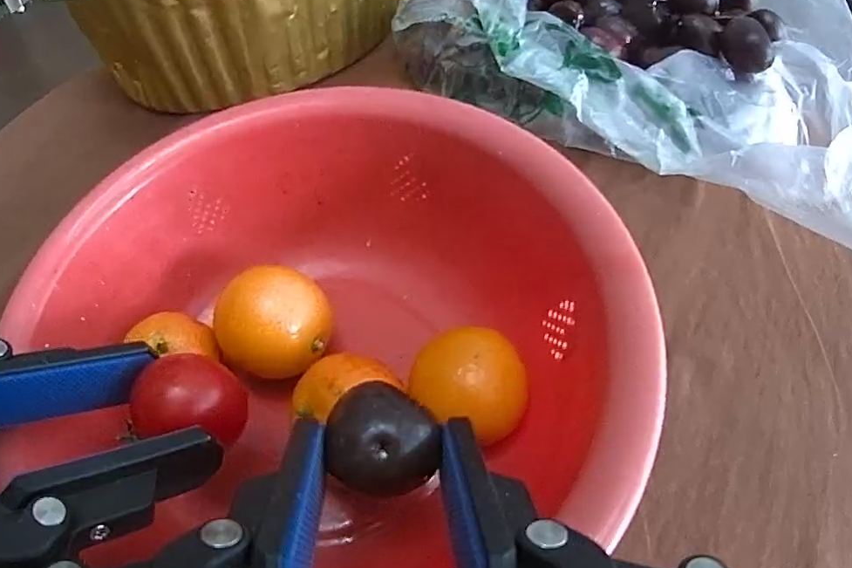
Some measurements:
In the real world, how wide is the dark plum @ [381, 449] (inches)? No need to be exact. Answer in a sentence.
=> The span of the dark plum @ [381, 449] from edge to edge is 1 inch.
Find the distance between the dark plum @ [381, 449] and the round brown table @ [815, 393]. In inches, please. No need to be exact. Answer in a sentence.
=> distance from the dark plum @ [381, 449] to the round brown table @ [815, 393] is roughly 7 inches
